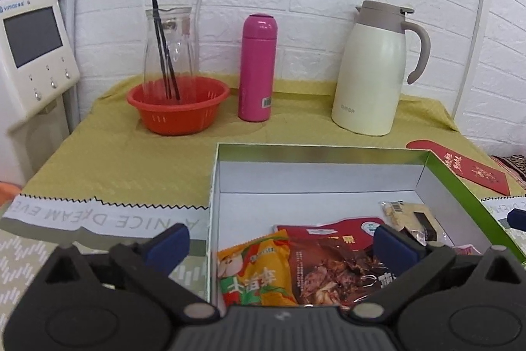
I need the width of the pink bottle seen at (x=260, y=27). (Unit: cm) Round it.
around 6 cm
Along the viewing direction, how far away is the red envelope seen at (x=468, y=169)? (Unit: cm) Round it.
around 47 cm
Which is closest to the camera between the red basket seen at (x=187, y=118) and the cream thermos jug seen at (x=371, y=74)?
the red basket
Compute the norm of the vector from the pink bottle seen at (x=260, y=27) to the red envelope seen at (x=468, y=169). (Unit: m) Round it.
around 0.46 m
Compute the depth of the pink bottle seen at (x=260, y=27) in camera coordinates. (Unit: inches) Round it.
around 18 in
